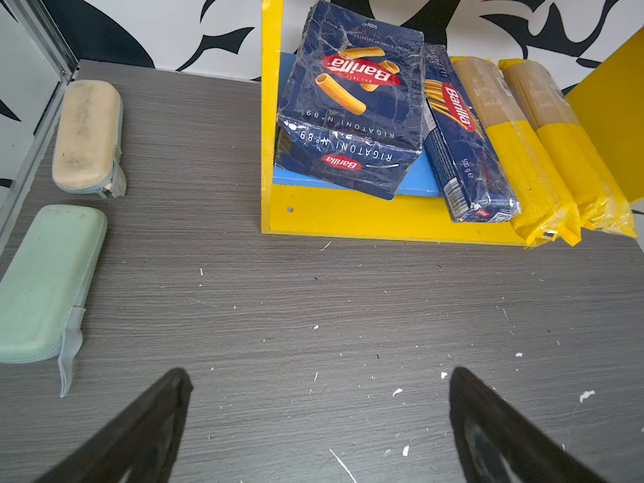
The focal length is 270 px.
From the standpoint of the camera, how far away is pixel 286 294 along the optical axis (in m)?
0.391

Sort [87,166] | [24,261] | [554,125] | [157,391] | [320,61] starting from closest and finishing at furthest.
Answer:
1. [157,391]
2. [320,61]
3. [24,261]
4. [87,166]
5. [554,125]

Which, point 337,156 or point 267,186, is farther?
point 267,186

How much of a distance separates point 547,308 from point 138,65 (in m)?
0.874

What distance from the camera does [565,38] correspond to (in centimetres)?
55.1

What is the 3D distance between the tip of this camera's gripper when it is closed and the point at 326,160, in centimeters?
20.2

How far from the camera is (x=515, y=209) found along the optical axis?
0.985 ft

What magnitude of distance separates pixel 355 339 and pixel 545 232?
0.261 m

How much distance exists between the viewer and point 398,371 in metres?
0.380

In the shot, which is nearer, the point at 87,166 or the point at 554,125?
the point at 87,166

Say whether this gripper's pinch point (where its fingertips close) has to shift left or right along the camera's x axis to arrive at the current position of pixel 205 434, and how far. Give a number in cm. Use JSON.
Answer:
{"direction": "left", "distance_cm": 13.1}

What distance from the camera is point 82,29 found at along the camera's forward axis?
1.500 ft

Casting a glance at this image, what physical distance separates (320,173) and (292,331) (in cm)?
20.7

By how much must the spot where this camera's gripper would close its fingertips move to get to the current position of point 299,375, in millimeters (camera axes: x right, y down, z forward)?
(-26, 114, 259)

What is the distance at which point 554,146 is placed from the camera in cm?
37.0

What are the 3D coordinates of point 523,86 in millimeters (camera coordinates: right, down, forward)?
(313, -226, 418)

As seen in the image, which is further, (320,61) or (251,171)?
(251,171)

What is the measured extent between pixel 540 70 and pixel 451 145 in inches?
10.85

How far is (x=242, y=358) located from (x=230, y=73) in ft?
1.708

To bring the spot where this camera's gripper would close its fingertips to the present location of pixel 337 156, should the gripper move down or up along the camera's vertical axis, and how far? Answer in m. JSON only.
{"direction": "up", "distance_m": 0.122}

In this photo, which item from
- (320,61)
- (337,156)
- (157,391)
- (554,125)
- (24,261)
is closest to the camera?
(157,391)

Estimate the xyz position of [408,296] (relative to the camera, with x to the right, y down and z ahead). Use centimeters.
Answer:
(13.4, 7.8, 42.8)

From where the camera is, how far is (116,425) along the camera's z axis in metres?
0.068

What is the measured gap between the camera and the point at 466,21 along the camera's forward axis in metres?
0.503

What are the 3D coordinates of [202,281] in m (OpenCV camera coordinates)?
(-0.166, 0.052, 0.374)

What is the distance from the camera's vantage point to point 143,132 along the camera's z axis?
0.439 metres

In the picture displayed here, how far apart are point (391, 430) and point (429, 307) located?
6.64 inches
